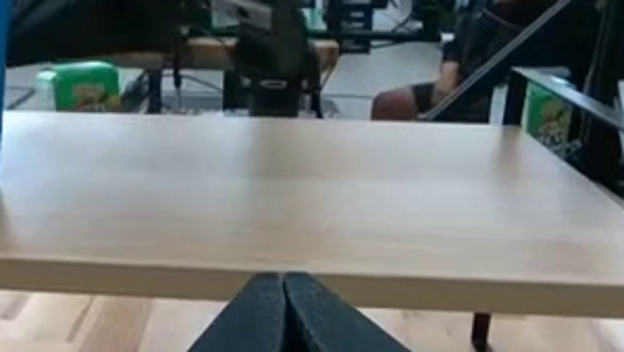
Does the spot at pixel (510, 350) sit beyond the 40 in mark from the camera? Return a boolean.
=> false
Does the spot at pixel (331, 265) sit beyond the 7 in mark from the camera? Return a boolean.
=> true
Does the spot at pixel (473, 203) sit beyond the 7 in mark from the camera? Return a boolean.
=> true
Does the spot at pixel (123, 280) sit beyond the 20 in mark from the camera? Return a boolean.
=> false
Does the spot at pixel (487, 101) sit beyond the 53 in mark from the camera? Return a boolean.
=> false
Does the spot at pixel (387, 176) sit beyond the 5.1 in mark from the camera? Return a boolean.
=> true
